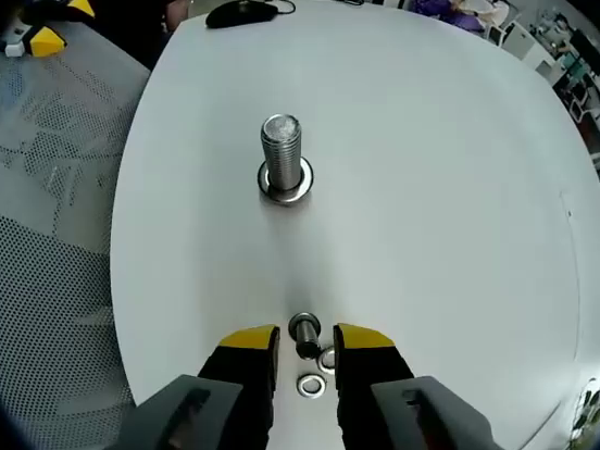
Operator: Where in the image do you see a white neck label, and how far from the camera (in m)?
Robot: I can't find the white neck label in this picture.
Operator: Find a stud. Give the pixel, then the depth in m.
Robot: (283, 162), 0.117 m
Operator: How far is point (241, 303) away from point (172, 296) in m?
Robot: It comes to 0.054 m.
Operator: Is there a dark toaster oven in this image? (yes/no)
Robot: No
